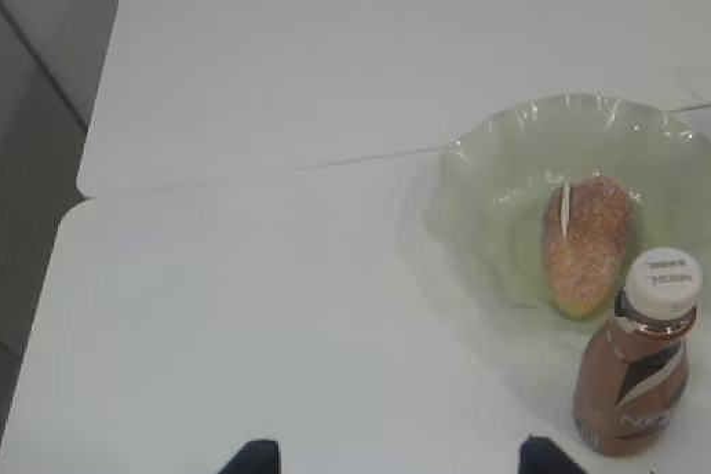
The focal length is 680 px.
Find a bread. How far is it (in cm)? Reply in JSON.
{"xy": [583, 258], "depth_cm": 45.9}
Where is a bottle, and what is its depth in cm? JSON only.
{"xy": [635, 368], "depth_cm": 35.2}
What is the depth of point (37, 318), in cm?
56.9
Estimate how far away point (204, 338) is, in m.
0.533
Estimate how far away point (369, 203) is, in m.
0.587
